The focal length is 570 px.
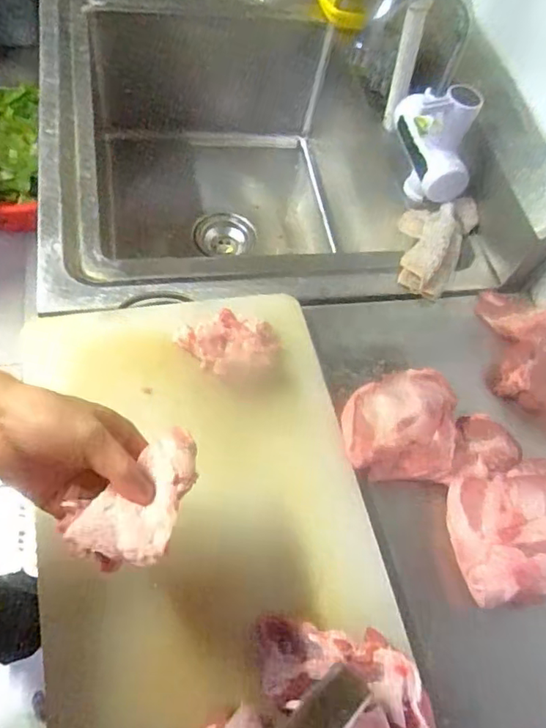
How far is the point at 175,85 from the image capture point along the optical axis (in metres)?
1.183

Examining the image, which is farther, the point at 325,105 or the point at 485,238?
the point at 325,105

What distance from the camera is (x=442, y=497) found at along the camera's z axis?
56.0 centimetres

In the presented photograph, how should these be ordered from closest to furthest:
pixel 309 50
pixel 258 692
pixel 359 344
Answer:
pixel 258 692 → pixel 359 344 → pixel 309 50

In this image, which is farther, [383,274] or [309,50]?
[309,50]

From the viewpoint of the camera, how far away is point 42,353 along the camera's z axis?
1.838ft

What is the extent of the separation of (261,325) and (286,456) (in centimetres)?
13.7

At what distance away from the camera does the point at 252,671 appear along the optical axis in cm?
44.5

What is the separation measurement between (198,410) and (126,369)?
0.082 m

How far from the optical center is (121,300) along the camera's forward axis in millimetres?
624

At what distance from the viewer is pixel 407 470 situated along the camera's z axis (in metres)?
0.565

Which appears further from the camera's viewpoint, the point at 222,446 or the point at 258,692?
the point at 222,446

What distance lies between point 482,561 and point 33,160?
1421 mm

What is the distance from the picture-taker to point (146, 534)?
355 millimetres

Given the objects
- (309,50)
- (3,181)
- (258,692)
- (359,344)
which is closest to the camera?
(258,692)

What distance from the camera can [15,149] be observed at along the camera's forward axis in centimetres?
144.9

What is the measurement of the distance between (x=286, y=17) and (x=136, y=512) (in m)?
0.951

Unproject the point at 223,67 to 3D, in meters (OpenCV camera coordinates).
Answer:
(-0.099, -0.588, 1.134)

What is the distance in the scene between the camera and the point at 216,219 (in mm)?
1021

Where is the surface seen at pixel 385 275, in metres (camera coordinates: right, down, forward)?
(0.136, -0.107, 0.692)

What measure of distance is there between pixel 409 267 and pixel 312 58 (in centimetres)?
55.4

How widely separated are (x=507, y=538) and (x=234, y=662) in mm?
259

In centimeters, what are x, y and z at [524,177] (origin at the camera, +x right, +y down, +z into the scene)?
(28.1, -20.9, 64.2)
